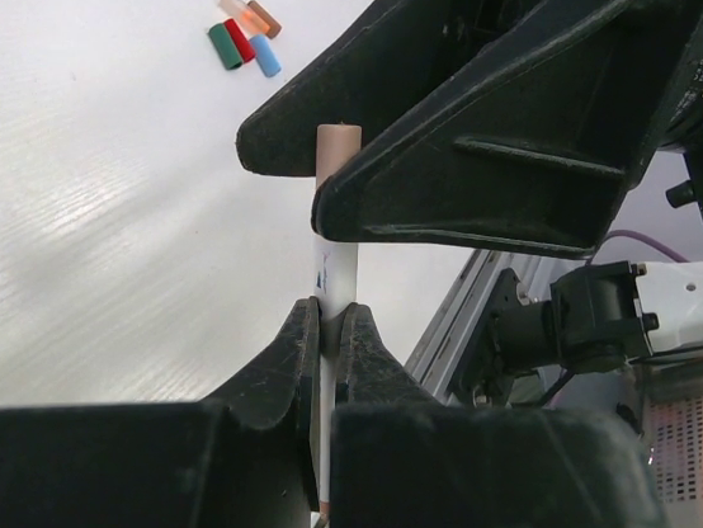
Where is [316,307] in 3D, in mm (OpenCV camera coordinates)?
(-9, 12, 135)

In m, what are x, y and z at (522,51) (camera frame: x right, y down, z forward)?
(0.038, -0.048, 0.110)

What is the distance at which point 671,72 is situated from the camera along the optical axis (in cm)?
11.8

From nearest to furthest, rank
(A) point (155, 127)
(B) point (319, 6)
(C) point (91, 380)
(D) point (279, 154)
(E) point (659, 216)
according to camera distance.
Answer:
(D) point (279, 154) < (C) point (91, 380) < (A) point (155, 127) < (B) point (319, 6) < (E) point (659, 216)

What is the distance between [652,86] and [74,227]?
25.1cm

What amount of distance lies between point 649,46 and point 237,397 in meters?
0.124

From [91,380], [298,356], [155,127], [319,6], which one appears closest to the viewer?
[298,356]

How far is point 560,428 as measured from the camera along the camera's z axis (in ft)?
0.107

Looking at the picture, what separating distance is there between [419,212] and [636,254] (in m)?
0.696

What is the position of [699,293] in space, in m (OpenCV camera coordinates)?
(0.270, 0.023, 0.379)

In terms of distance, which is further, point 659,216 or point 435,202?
point 659,216

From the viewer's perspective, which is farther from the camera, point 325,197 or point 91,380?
point 91,380

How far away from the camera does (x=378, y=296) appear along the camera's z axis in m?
0.405

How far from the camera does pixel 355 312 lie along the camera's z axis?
13.0cm

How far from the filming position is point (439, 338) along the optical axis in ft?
1.470

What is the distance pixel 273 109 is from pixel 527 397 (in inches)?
18.72

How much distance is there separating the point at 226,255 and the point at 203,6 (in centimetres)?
18.7

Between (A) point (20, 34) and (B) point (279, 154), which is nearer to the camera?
(B) point (279, 154)

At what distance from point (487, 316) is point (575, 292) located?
0.315ft

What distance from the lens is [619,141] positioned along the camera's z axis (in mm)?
128

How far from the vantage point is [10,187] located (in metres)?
0.233

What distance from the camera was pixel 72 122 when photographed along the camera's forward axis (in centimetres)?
26.3

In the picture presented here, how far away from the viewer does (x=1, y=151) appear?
0.769 feet
